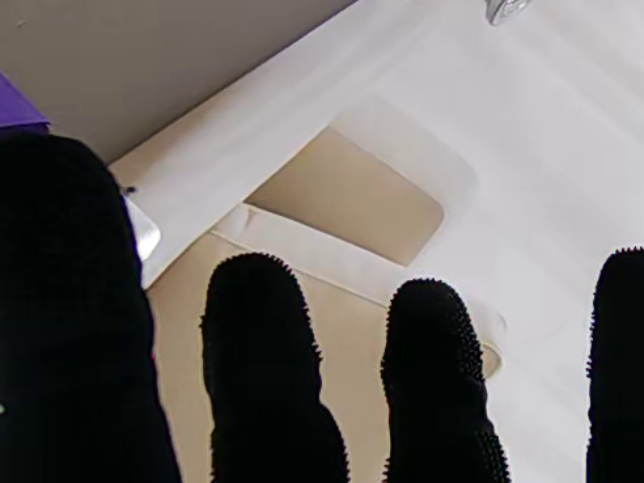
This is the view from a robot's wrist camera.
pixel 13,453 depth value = 7.6 cm
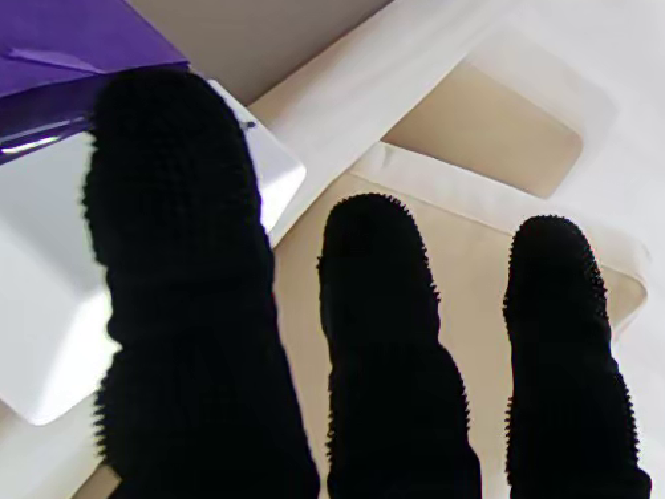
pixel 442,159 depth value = 50.1 cm
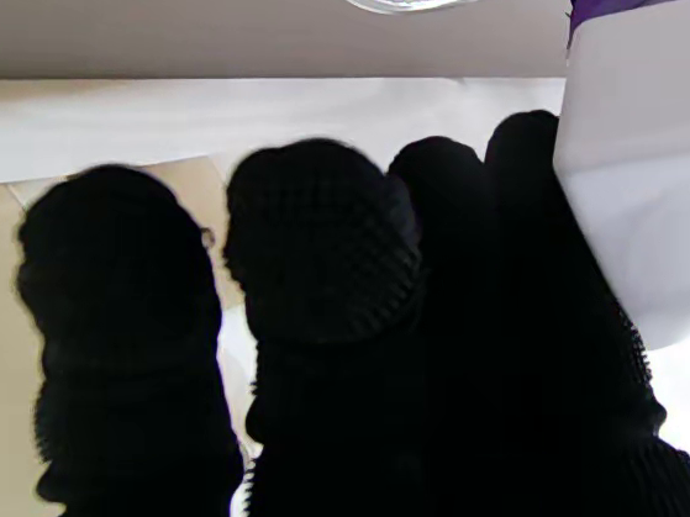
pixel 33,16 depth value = 37.7 cm
